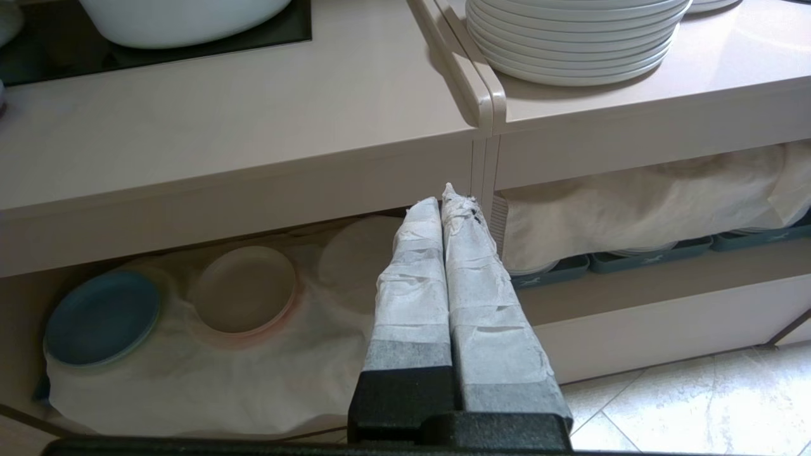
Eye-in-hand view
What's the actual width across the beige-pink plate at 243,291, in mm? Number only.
193
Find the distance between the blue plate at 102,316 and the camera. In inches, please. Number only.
30.7
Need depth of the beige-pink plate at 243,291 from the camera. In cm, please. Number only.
80.0
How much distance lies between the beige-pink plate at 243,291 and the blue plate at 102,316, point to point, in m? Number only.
0.274
